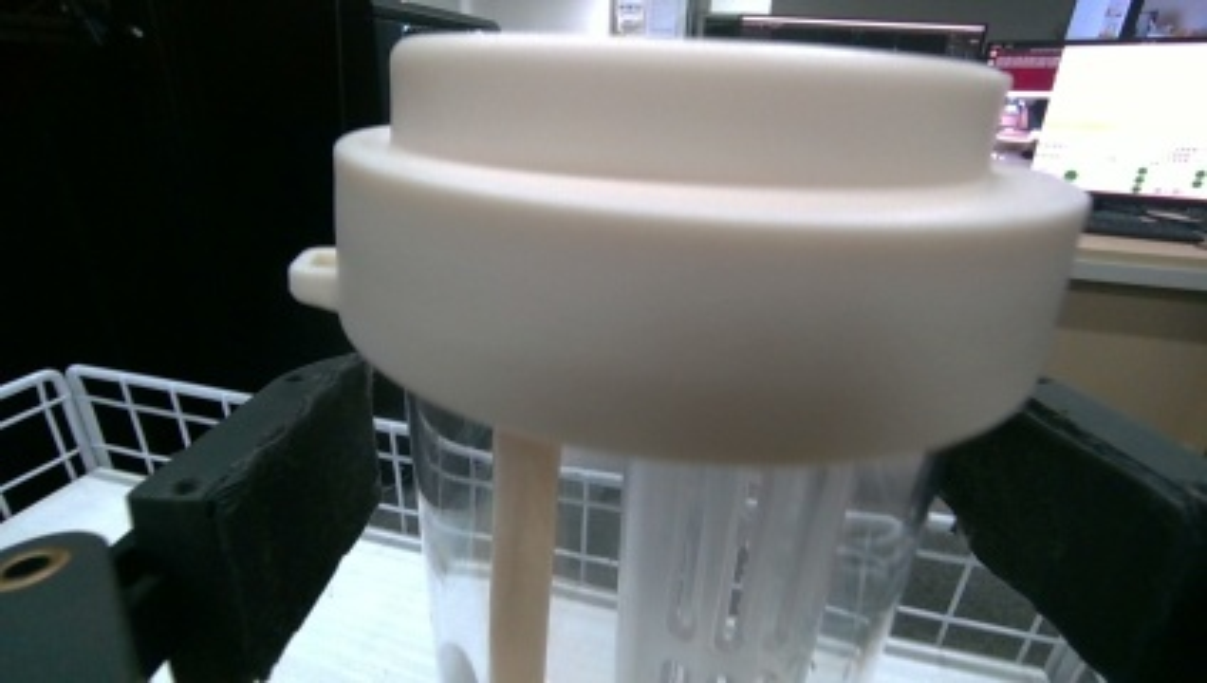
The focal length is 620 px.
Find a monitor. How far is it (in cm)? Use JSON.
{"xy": [1125, 129], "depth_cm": 147.6}
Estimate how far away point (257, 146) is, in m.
1.184
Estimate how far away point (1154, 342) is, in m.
1.333
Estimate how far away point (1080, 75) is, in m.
1.488
